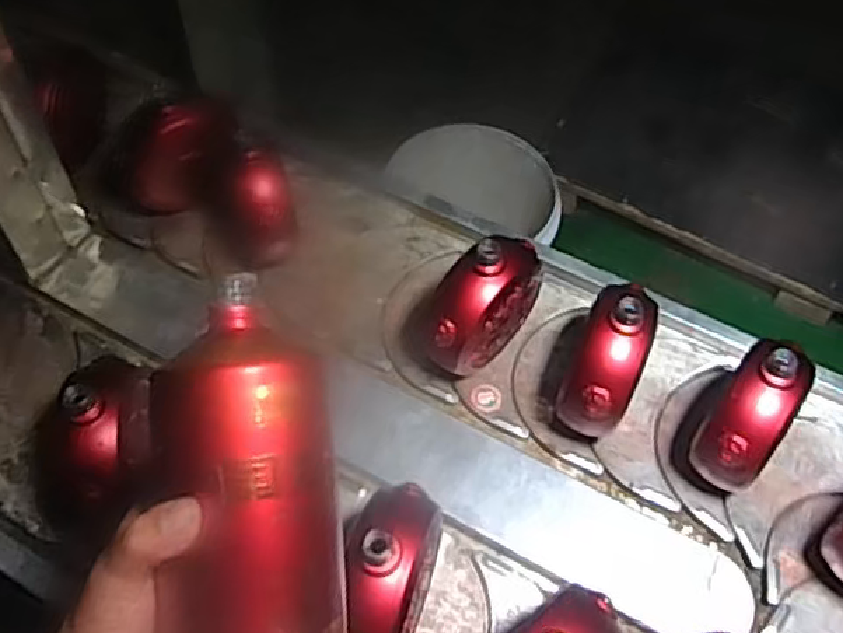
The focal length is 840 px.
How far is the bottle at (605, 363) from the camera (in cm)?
78.3
